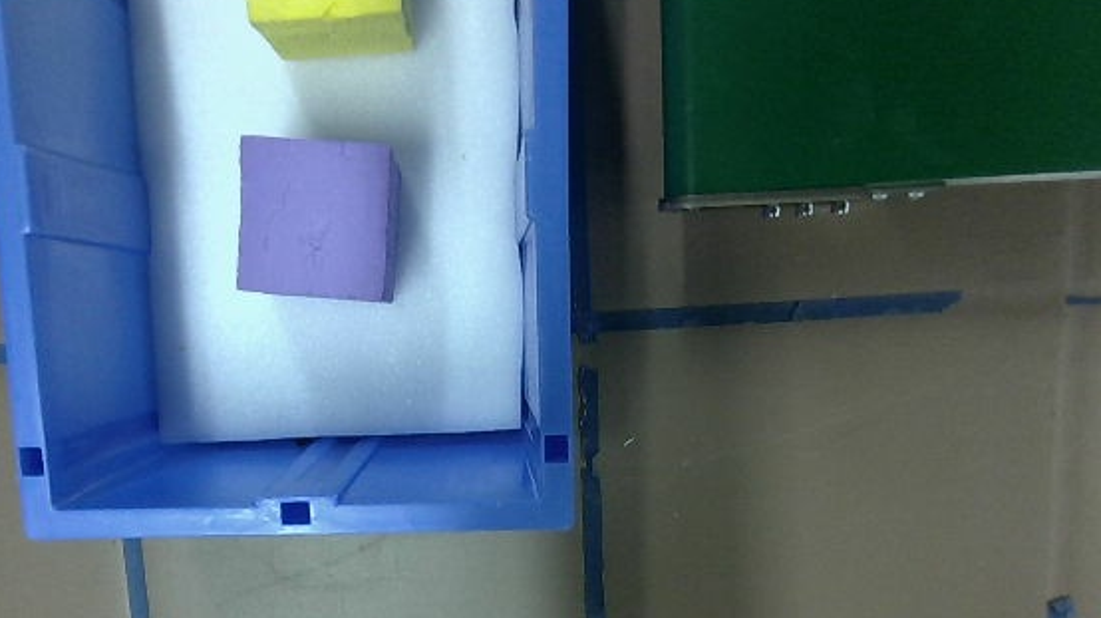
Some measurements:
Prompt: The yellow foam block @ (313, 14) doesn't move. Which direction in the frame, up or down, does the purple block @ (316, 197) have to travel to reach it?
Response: up

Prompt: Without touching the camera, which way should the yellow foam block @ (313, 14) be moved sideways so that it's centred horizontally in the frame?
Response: right

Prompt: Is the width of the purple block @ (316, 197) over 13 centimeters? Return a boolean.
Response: False

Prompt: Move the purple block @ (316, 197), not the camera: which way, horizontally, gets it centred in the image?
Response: right

